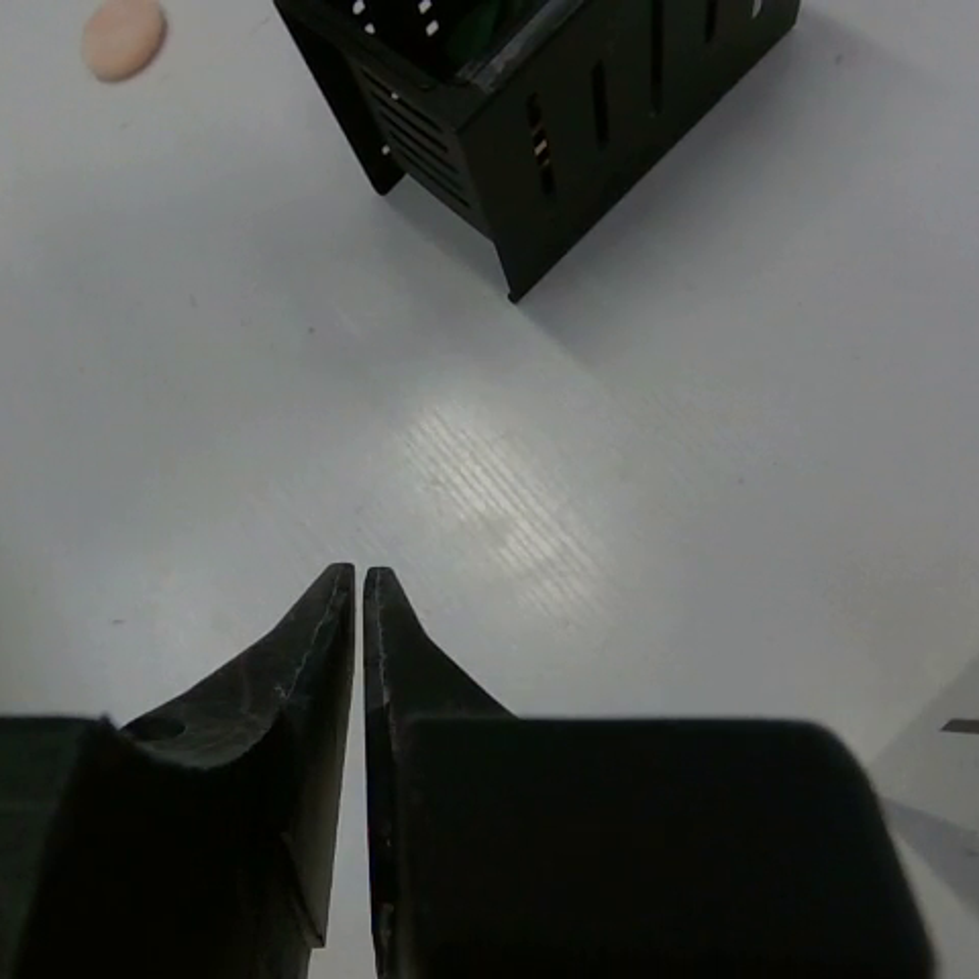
Please report the left/right offset of the black slotted organizer box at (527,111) from the gripper.
5.5 centimeters right, roughly.
Please estimate how far the black slotted organizer box lies ahead of the gripper tips along its pointing axis.
It's 20.9 centimeters.
